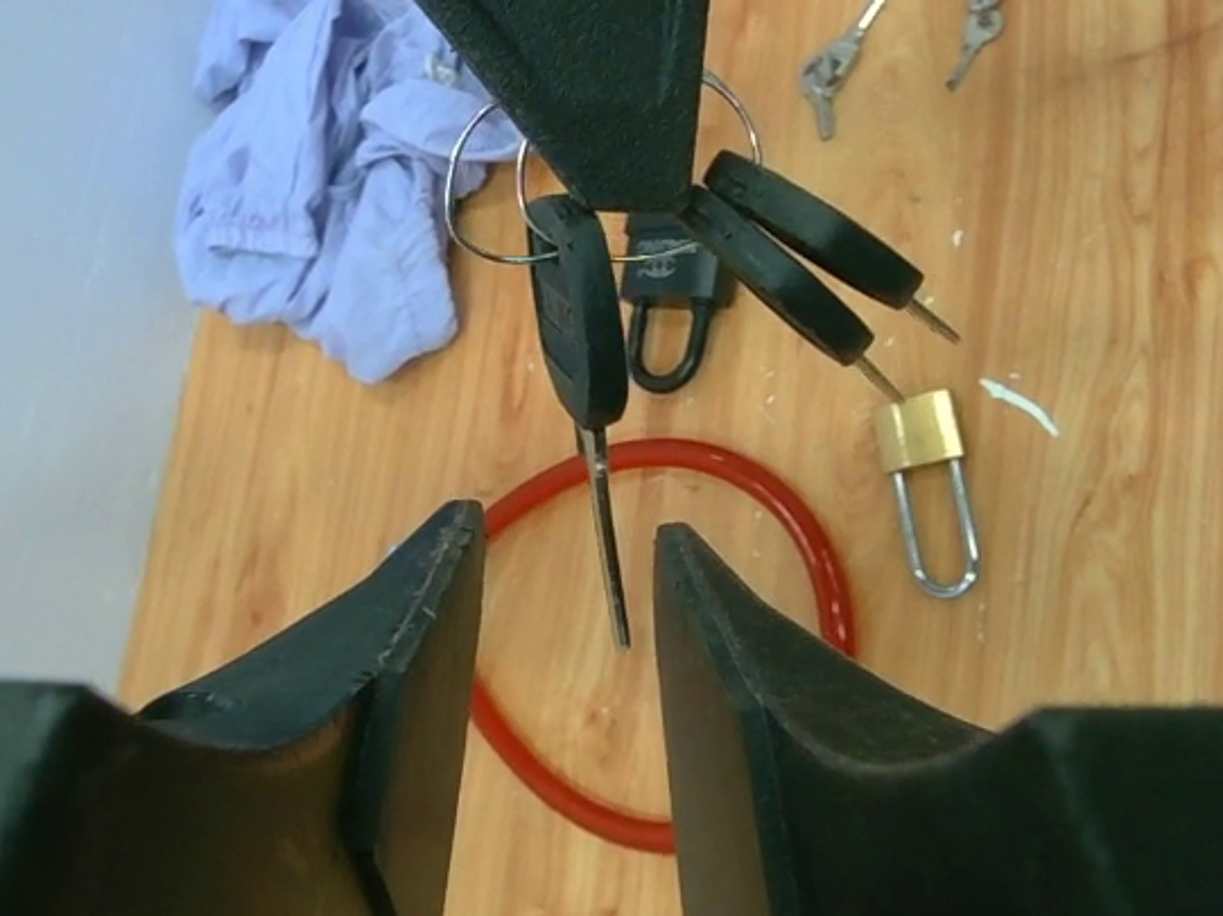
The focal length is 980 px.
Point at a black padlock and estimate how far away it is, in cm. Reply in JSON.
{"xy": [677, 281], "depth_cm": 42.5}
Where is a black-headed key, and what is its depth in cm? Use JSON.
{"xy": [796, 218], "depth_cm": 10.4}
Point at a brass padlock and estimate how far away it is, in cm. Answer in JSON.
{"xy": [916, 428], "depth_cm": 35.4}
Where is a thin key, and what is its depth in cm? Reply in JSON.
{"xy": [982, 26], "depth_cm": 38.8}
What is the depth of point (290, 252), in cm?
59.5
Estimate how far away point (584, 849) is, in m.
0.418
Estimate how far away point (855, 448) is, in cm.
38.3
